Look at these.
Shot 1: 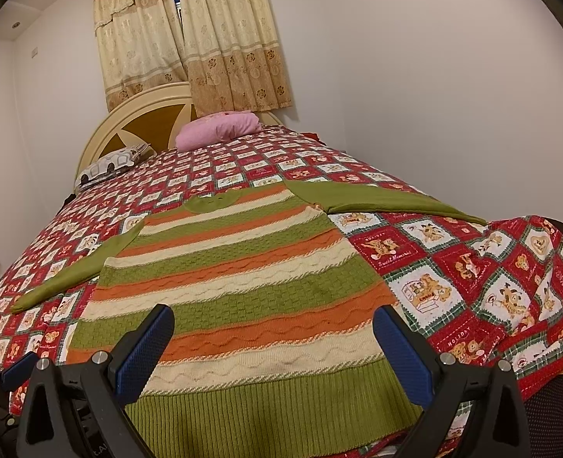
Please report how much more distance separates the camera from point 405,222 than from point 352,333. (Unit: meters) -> Around 0.155 m
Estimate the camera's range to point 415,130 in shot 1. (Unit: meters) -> Around 1.242 m
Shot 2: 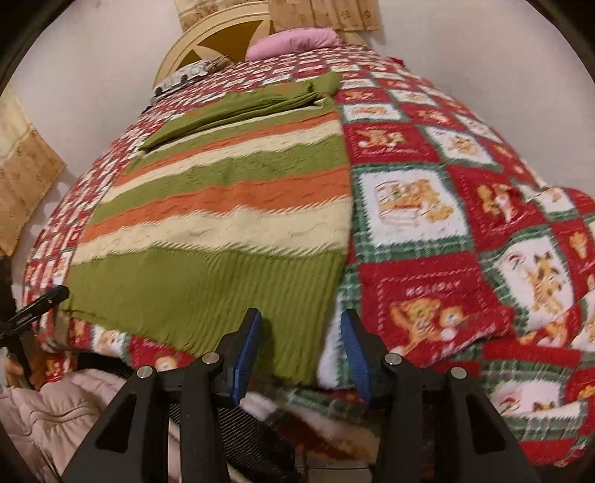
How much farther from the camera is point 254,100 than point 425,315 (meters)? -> Around 0.228 m
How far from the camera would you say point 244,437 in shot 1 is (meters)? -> Around 0.135 m
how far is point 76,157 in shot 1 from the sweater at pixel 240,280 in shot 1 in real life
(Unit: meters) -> Around 2.216 m
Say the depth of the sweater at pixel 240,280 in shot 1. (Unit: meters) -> Around 0.291 m
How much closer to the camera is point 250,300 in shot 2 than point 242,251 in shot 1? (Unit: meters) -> 0.217 m
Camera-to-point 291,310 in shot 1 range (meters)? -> Around 0.241 m
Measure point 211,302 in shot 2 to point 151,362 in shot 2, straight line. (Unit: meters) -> Around 0.080 m
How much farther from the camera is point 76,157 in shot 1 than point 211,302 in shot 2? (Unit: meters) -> 1.310 m
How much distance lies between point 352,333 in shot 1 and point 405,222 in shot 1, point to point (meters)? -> Around 0.236 m
